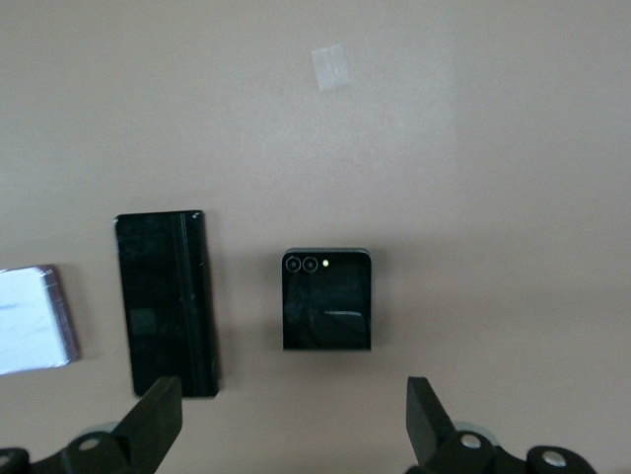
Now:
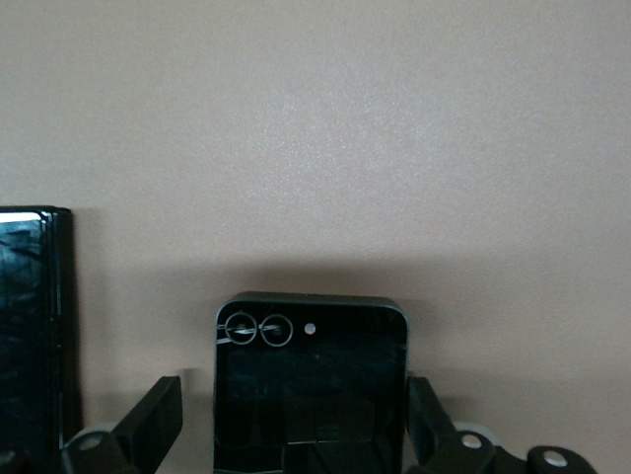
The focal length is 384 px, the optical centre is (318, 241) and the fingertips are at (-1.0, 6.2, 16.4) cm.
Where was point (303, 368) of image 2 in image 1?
[324, 282]
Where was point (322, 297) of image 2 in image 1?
[332, 247]
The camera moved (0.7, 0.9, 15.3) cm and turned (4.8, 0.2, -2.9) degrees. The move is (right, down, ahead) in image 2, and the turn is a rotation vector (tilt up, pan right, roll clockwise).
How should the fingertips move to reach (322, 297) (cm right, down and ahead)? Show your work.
Same point in image 1: (332, 247)
Lens distortion: small, but the parallax is too slight for a reliable depth
Depth ~ 14.5 cm
Right of the camera = (x - centre x) * depth / focal length = (322 - 318) * 14.5 / 384 = 0.2 cm
Down from the camera = (y - centre y) * depth / focal length = (297 - 241) * 14.5 / 384 = 2.1 cm
Offset = (right, down, depth) - fingertips = (0.2, 2.1, 14.5) - (-1.0, 6.2, 16.4) = (1.2, -4.1, -1.9) cm
Would the fingertips close on that exact spot? no
